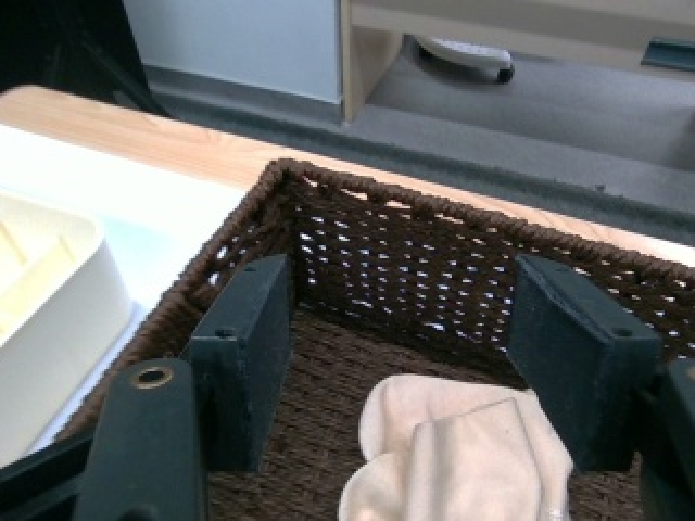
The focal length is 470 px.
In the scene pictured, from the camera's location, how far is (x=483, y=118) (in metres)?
1.59

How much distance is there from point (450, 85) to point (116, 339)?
166.1 cm

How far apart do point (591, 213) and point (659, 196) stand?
0.23m

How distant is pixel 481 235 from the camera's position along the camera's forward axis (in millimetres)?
231

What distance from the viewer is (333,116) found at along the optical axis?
157.5 centimetres

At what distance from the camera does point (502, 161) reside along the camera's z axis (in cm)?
143.3

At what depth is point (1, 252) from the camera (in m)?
0.34

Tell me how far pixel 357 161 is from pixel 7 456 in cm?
127.3

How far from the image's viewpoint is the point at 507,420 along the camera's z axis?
0.793ft

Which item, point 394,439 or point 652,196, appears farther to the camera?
point 652,196

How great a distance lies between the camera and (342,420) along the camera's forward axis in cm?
27.6

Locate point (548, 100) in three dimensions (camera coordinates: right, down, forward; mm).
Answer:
(717, -570, 1654)

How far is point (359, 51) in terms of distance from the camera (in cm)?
146.9

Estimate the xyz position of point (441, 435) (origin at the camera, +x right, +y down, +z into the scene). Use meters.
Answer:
(0.047, 0.087, 0.233)

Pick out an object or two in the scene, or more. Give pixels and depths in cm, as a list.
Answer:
- beige socks (461, 456): 23.5 cm
- wicker basket (359, 218): 25.8 cm

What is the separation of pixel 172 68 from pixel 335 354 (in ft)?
5.45

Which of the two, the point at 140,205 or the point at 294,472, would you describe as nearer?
the point at 294,472

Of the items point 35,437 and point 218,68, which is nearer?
point 35,437
